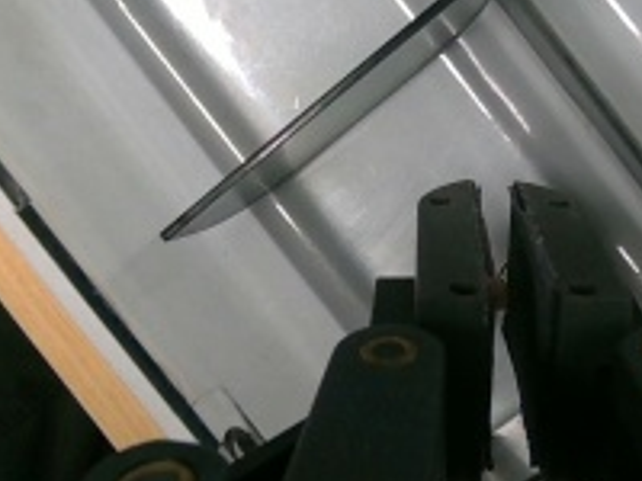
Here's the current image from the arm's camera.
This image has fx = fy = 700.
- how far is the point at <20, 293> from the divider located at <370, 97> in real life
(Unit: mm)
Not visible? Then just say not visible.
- 89 millimeters
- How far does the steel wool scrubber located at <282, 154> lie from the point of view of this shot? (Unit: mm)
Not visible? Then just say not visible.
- not visible
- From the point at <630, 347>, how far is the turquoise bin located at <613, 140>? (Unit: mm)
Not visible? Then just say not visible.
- not visible
